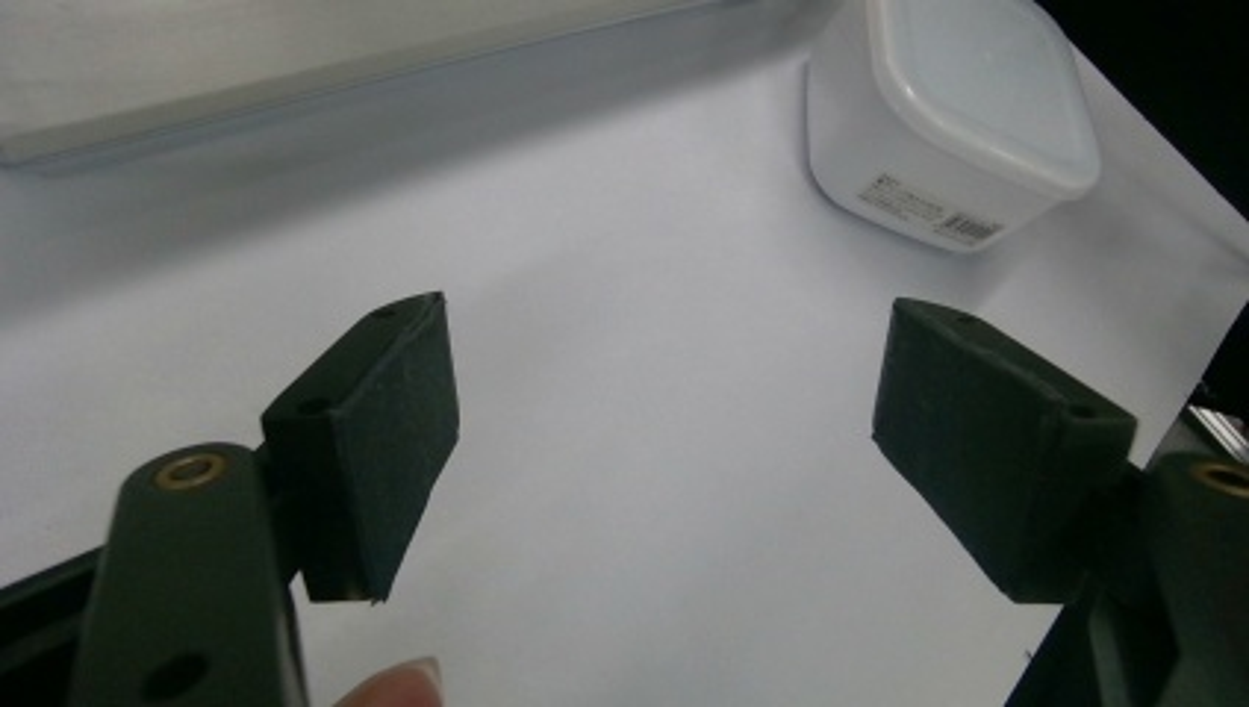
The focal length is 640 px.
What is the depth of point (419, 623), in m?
0.17
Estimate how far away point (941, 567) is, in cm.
23.8
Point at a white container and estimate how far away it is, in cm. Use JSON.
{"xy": [952, 139], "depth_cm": 24.4}
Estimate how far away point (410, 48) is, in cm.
23.2
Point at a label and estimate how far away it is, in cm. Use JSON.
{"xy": [896, 198], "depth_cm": 27.8}
